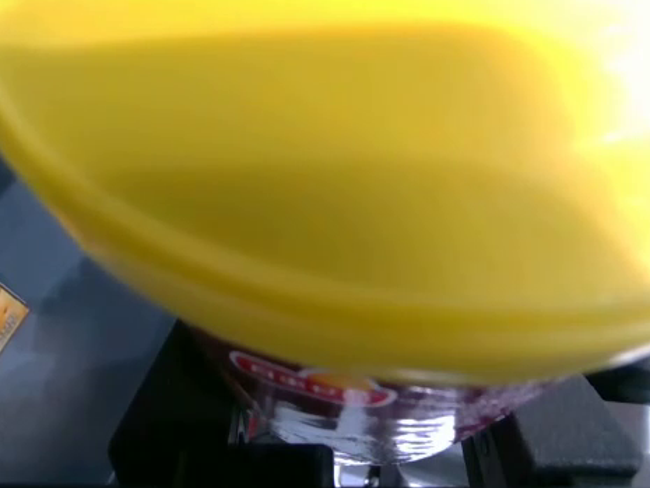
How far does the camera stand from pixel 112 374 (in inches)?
7.67

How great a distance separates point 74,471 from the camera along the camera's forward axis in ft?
0.572

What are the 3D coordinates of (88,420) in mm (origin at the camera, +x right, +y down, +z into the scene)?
(-99, 74, 185)

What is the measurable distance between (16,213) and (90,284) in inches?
2.21

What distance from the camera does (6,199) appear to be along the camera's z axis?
0.735 feet

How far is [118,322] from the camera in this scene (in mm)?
206

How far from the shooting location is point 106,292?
21.2 centimetres

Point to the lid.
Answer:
(336, 189)

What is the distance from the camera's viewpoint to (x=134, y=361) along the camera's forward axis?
0.652 ft

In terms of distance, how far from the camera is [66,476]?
0.174m

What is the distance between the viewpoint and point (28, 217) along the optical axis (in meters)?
0.222

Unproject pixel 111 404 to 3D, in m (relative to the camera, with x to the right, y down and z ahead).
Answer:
(-0.091, 0.068, 0.189)
